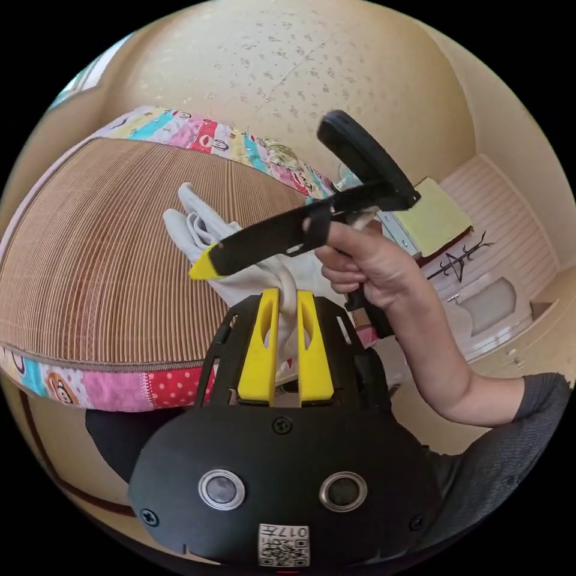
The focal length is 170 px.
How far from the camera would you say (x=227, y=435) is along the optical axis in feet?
0.14

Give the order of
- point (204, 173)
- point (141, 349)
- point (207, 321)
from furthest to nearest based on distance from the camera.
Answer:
point (204, 173) > point (207, 321) > point (141, 349)

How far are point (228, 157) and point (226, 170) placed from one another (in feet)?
0.61

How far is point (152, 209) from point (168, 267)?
220 millimetres

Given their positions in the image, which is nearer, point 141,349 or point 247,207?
point 141,349

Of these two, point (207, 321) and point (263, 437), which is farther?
point (207, 321)

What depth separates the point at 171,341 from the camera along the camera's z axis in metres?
0.28

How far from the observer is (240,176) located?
699mm

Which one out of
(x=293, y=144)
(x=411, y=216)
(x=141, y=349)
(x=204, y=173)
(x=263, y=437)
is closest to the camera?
(x=263, y=437)

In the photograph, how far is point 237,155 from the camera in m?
0.81

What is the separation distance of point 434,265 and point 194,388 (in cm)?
324.0

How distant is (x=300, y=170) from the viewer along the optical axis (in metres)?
1.31

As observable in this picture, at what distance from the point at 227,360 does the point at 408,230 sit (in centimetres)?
295.6

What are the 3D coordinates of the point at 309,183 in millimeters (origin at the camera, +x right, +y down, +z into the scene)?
(170, -937, 1251)

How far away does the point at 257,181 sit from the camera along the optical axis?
2.521 feet

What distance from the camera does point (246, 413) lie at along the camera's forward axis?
1.95 inches

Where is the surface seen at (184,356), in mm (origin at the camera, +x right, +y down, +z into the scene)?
(-202, 117, 277)

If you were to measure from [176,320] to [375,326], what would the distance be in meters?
0.78

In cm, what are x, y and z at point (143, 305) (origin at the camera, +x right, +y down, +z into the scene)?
(-30.0, 2.1, 26.9)

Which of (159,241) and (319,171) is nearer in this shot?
(159,241)

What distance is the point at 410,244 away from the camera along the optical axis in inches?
79.51

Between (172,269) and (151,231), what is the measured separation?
0.14 metres

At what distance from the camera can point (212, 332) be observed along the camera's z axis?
33.4 centimetres
